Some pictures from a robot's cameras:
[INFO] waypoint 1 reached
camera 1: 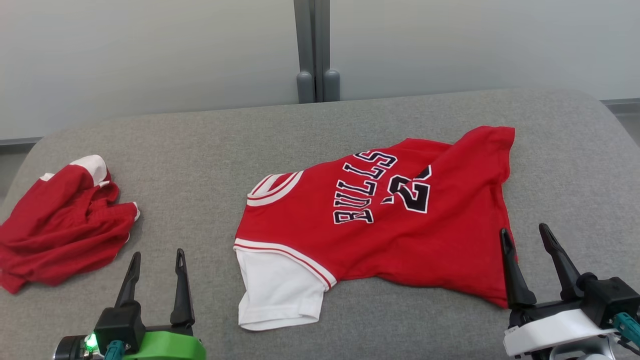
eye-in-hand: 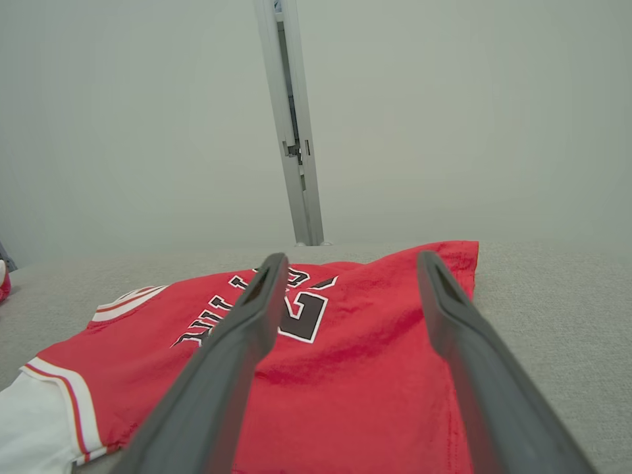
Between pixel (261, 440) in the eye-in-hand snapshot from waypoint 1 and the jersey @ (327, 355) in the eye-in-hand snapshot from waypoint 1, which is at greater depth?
the jersey @ (327, 355) in the eye-in-hand snapshot from waypoint 1
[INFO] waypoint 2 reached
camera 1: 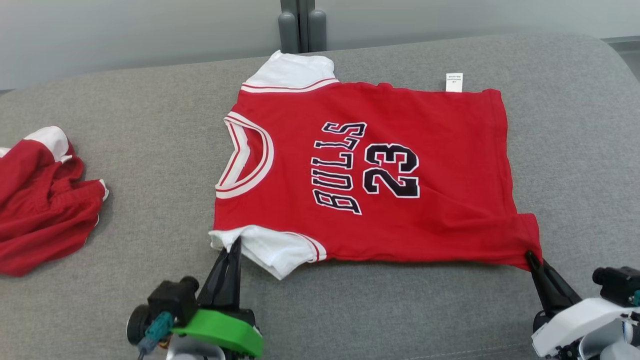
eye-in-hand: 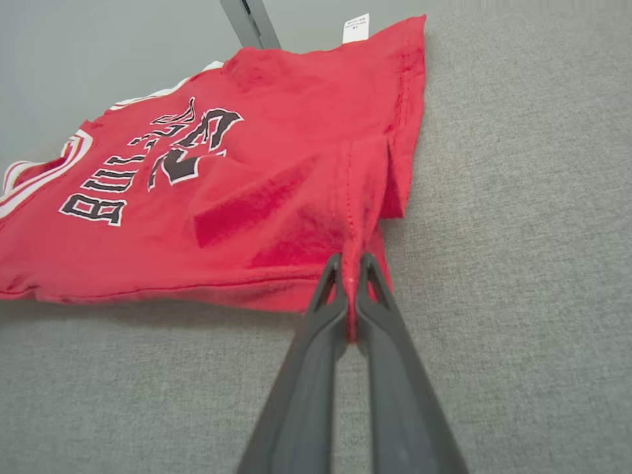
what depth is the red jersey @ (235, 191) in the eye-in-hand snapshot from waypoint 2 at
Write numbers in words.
seventeen centimetres
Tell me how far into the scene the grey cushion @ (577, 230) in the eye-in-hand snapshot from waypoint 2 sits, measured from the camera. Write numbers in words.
thirteen centimetres
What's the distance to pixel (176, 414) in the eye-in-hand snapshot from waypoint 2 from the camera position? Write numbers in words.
sixteen centimetres
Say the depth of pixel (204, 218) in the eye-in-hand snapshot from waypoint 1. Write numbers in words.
eighty-eight centimetres
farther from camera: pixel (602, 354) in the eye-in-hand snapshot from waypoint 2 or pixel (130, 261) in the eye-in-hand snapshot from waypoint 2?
pixel (130, 261) in the eye-in-hand snapshot from waypoint 2
